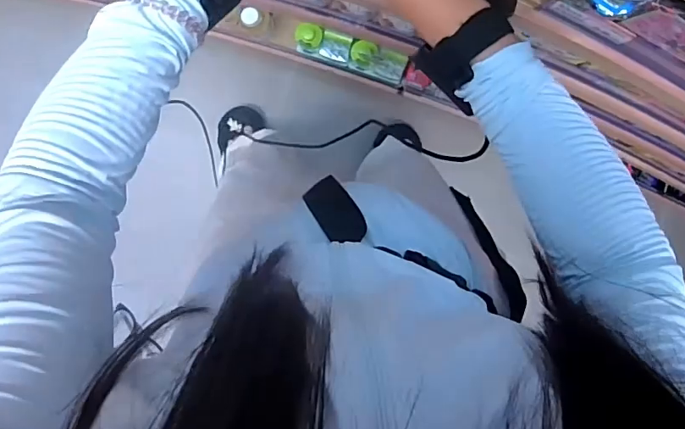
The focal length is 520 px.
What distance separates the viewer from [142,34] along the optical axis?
0.302 m

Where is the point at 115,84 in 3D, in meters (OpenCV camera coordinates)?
(-0.138, -0.080, 0.290)

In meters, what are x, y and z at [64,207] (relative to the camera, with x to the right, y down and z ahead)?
(-0.154, -0.003, 0.260)

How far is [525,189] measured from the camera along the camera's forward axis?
35.5cm

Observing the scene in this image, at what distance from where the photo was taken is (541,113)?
0.330 metres

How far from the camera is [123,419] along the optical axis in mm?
158

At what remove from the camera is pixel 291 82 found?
1.478m

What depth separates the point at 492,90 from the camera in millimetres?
345

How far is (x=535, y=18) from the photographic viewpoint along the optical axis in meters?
0.439

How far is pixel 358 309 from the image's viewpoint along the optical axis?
0.242m

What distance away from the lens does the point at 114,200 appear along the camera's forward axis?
0.301 m
